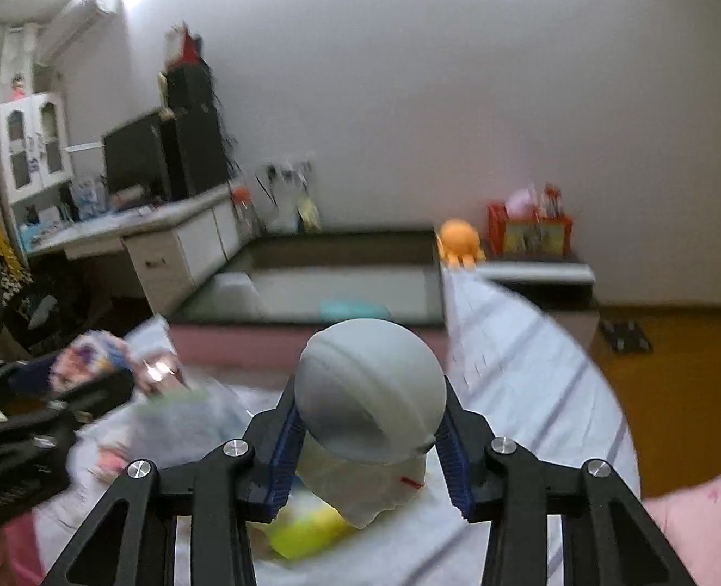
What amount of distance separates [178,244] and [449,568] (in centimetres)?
118.1

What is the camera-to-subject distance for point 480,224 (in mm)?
1361

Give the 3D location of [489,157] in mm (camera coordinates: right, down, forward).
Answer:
(520, -553, 1216)

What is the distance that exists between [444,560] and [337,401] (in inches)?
5.56

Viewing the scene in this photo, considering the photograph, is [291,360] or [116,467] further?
[291,360]

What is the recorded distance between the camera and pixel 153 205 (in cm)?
125.4

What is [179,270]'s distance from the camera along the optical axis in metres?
1.092

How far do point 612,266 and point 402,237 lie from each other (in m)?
1.457

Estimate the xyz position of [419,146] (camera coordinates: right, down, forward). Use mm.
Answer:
(236, -593, 1249)

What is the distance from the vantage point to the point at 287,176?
4.559ft

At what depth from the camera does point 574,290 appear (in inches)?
41.63

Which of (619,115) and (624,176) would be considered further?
(624,176)

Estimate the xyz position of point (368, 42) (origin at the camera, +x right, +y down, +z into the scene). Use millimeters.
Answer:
(25, -1000, 1064)

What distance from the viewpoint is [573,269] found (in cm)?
105.8

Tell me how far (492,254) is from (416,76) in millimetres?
763

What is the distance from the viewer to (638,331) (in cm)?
123.0

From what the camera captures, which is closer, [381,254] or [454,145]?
[381,254]

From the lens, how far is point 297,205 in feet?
4.747

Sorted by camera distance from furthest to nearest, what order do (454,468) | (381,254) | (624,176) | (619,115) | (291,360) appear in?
(624,176) > (619,115) > (381,254) > (291,360) > (454,468)

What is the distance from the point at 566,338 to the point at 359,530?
10.34 inches

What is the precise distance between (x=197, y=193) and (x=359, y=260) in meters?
1.026

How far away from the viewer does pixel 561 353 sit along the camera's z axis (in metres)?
0.272

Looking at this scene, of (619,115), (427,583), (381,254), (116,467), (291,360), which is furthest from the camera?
(619,115)
